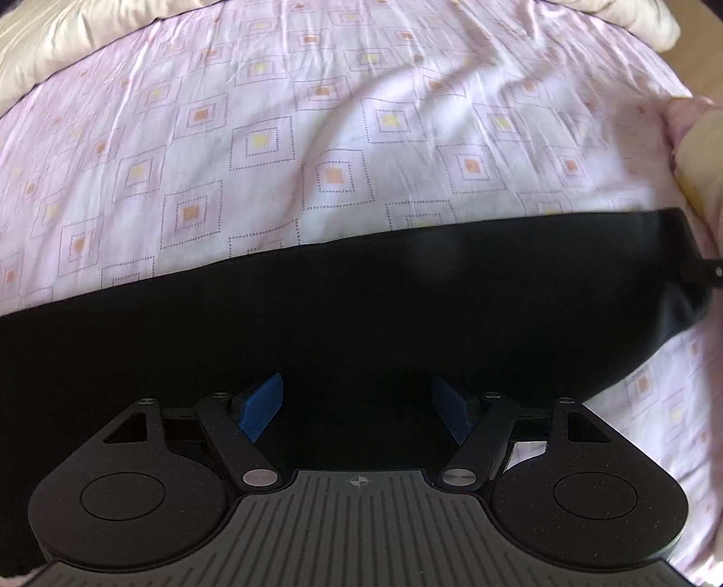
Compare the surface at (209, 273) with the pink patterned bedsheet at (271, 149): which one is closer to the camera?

surface at (209, 273)

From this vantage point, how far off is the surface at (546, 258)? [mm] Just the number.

165

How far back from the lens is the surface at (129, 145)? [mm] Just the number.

181

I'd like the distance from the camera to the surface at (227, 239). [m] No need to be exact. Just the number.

0.17

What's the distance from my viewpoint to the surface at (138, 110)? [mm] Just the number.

191

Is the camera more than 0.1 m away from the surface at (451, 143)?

yes

